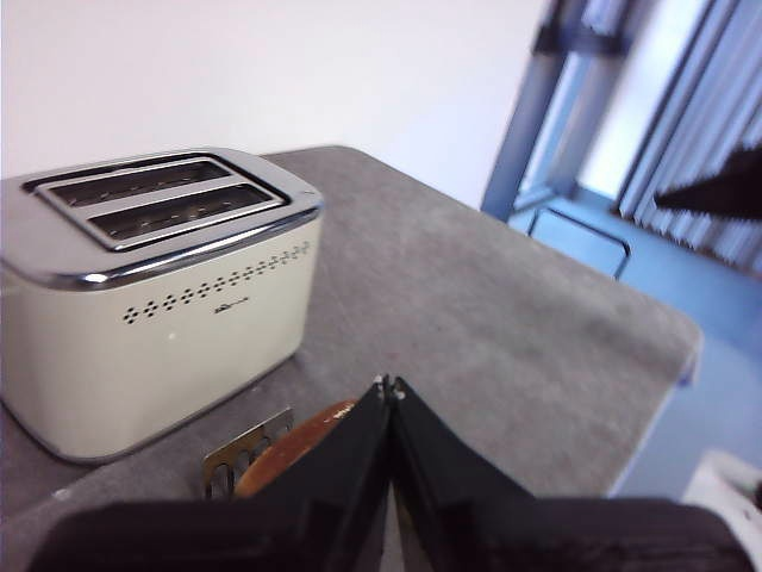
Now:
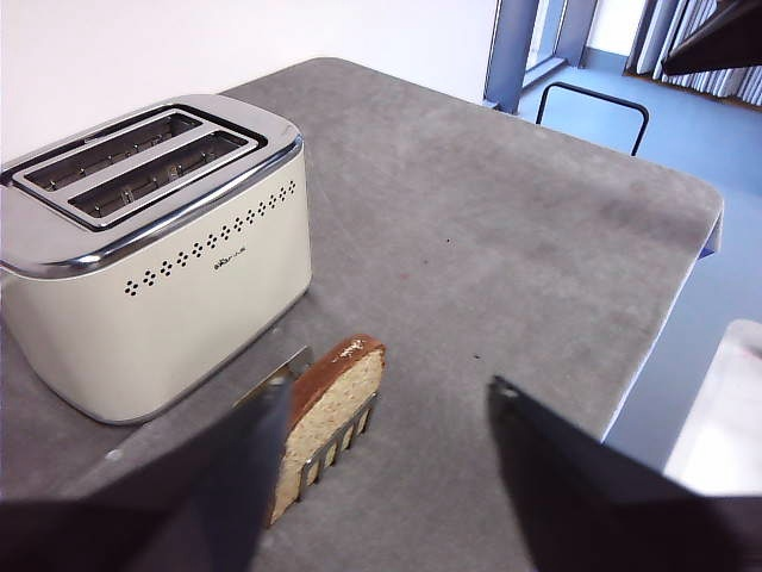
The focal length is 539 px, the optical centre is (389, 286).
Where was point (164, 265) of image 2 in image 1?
[168, 298]
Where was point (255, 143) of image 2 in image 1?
[279, 201]
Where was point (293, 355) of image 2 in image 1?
[271, 417]
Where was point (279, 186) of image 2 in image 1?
[293, 244]
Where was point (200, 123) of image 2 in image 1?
[228, 174]
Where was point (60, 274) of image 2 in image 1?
[63, 287]
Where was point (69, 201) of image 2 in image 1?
[89, 220]
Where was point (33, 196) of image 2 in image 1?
[54, 208]
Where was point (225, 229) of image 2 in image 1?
[235, 275]
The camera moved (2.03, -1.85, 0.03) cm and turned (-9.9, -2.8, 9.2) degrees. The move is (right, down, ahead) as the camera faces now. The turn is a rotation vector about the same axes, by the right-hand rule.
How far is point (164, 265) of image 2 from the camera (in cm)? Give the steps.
Match in image 1: (168, 298)
Lens distortion: small
Without the rotation = (168, 298) rotated by (9.9, 2.8, -9.2) degrees = (194, 238)
Shift in x = 194 - 164 = 30 px
Pixels from centre = 194 - 389 = -195 px
Depth = (focal length * move right - pixels from centre * move ahead) / shift = (539 * 2.03 - (-195) * 0.03) / 30 = (1094.17 - (-5.85)) / 30 = 1100.02 / 30 = 36.7 cm
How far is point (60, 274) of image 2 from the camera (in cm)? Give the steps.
Match in image 1: (63, 287)
Lens distortion: small
Without the rotation = (63, 287) rotated by (9.9, 2.8, -9.2) degrees = (93, 244)
Shift in x = 93 - 60 = 33 px
Pixels from centre = 93 - 389 = -296 px
Depth = (focal length * move right - pixels from centre * move ahead) / shift = (539 * 2.03 - (-296) * 0.03) / 33 = (1094.17 - (-8.88)) / 33 = 1103.05 / 33 = 33.4 cm
